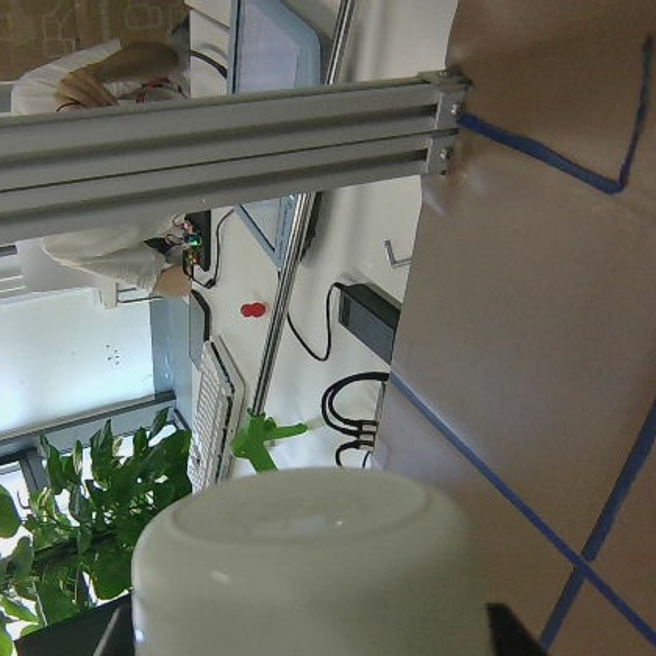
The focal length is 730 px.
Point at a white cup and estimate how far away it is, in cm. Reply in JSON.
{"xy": [308, 600], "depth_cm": 10.2}
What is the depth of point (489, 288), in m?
0.531
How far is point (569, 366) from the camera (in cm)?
48.2
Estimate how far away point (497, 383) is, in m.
0.549
